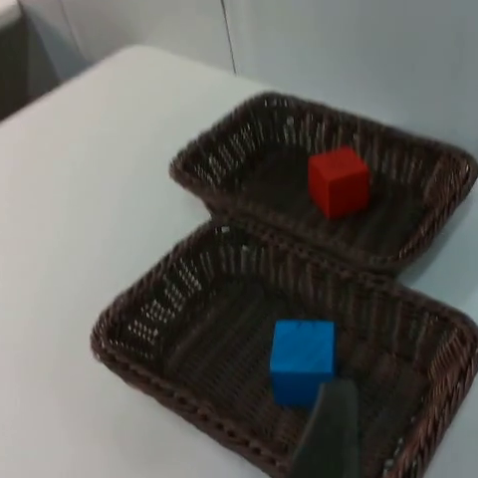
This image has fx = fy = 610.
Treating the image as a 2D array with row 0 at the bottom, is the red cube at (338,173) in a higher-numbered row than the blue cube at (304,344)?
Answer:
Yes
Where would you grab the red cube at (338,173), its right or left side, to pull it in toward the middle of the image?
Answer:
Left
